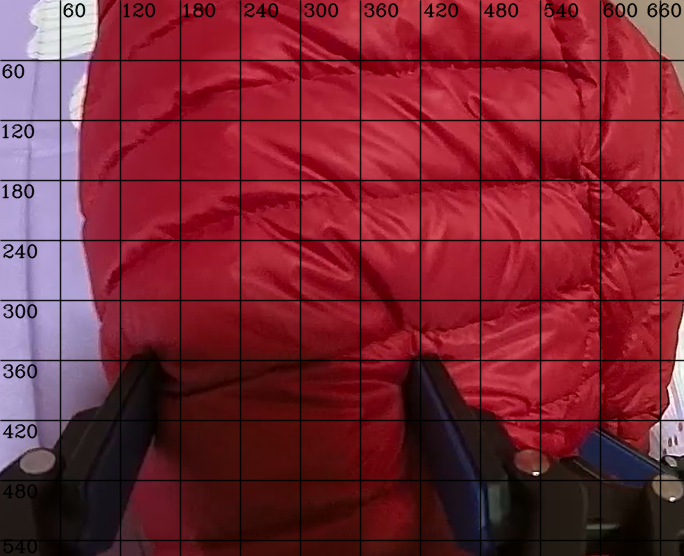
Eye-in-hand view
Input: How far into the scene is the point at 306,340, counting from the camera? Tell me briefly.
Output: Roughly 9.7 cm from the viewpoint.
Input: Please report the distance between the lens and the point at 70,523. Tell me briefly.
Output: 6.4 cm.
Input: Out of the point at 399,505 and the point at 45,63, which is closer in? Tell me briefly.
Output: The nearer one is the point at 399,505.
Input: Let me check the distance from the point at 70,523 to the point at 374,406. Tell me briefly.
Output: I'd say 6.4 cm.
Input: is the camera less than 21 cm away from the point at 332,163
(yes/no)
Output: Yes
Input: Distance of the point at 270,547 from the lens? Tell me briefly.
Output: Close to 9.7 cm.
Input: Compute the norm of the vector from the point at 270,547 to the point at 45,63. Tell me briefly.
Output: About 24.9 cm, straight-line.
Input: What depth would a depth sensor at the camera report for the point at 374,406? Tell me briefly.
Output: 10.2 cm or so.
